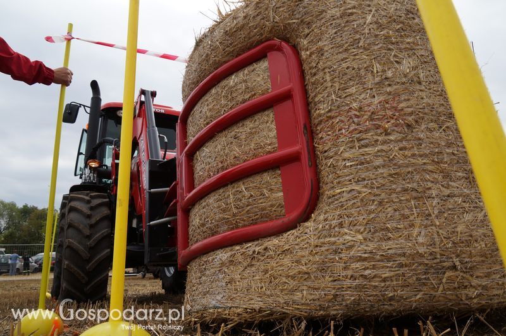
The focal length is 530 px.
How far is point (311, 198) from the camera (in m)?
2.19
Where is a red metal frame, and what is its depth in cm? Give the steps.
Location: (284, 156)
Endpoints: (184, 266), (290, 46)
Size in the image = √((290 − 184)² + (266 − 46)²) = 244 px
Physical size ≈ 107.6 cm
Depth = focal length × physical size / size in the image = 530 × 107.6 / 244 = 233.7 cm
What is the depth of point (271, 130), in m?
2.34
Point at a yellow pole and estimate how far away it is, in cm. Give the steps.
Location: (54, 183)
Endpoints: (41, 307), (69, 23)
Size in the image = √((69 − 41)² + (307 − 23)²) = 285 px
Physical size ≈ 148.2 cm
Depth = focal length × physical size / size in the image = 530 × 148.2 / 285 = 275.6 cm
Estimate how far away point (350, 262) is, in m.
2.05
